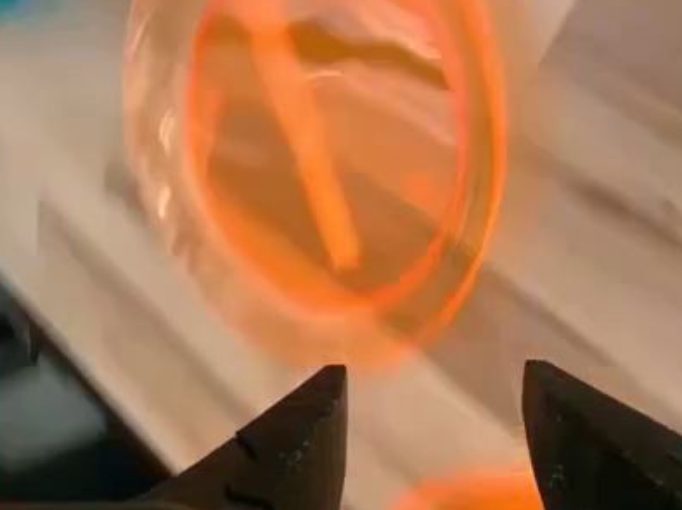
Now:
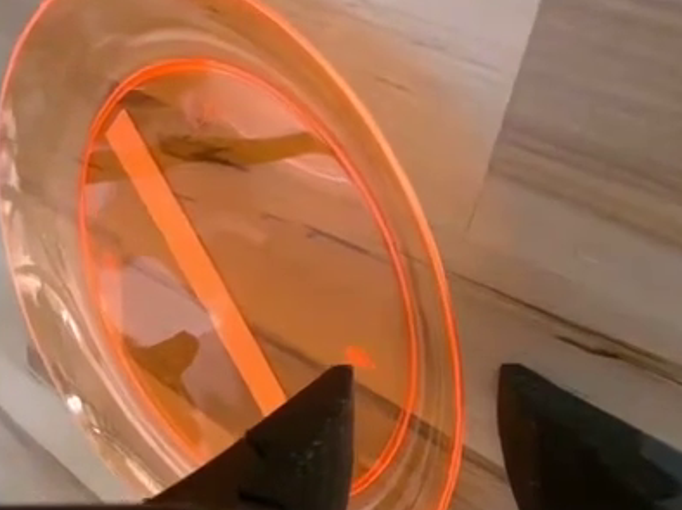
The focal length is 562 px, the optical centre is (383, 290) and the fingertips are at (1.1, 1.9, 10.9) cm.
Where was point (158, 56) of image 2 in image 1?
out of view
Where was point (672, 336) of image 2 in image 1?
[640, 188]
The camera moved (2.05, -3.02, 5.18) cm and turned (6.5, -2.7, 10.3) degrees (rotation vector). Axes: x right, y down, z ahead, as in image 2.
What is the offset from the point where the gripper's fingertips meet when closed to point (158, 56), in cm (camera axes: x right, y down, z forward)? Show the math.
In image 1: out of view, so can't triangulate
Depth ≈ 13.4 cm
Right of the camera = (x - centre x) · depth / focal length = (158 - 383) · 13.4 / 562 = -5.4 cm
Down from the camera = (y - centre y) · depth / focal length = (56 - 290) · 13.4 / 562 = -5.6 cm
Offset = (right, down, depth) - fingertips = (-5.4, -5.6, 13.4) - (1.1, 1.9, 10.9) = (-6.5, -7.5, 2.5) cm
Is that point where the fingertips would close? no
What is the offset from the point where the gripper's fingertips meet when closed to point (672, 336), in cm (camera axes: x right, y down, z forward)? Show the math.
In image 1: (640, 188)
Lens distortion: small
With the camera's turn undone = (640, 188) rotated by (-6.5, 2.7, -10.3) degrees = (650, 204)
Parallax in y = 204 - 336 = -132 px
Pixels from centre = 204 - 290 = -86 px
Depth = (focal length · move down - pixels from centre · move ahead) / parallax = (562 · (-3.02) - (-86) · 5.18) / (-132) = (-1697.24 - (-445.48)) / (-132) = -1251.76 / (-132) = 9.5 cm
Right of the camera = (x - centre x) · depth / focal length = (672 - 383) · 9.5 / 562 = 4.9 cm
Down from the camera = (y - centre y) · depth / focal length = (336 - 290) · 9.5 / 562 = 0.8 cm
Offset = (right, down, depth) - fingertips = (4.9, 0.8, 9.5) - (1.1, 1.9, 10.9) = (3.8, -1.1, -1.4) cm
Is that point where the fingertips would close? maybe
